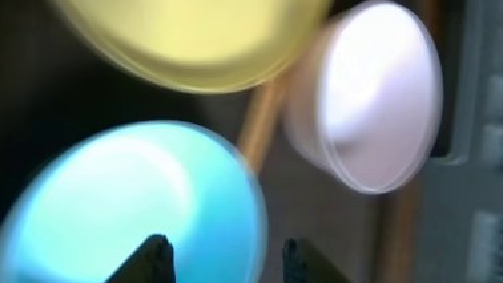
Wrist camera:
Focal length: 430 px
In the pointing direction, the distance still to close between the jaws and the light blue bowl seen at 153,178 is 0.120 meters.
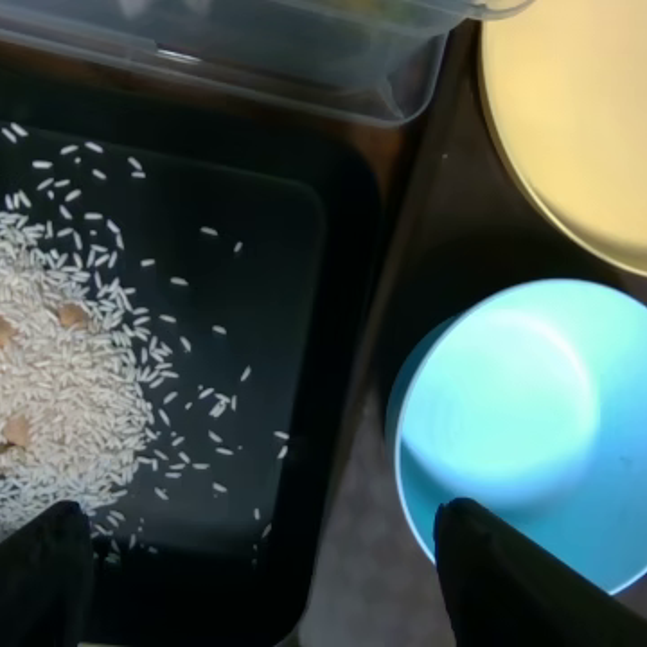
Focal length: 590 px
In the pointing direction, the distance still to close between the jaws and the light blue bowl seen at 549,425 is 0.139 meters.
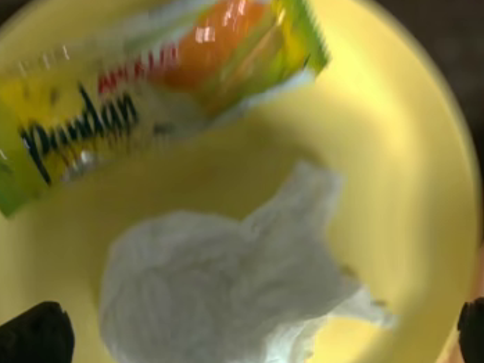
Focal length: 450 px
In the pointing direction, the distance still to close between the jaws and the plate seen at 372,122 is 0.101 meters.
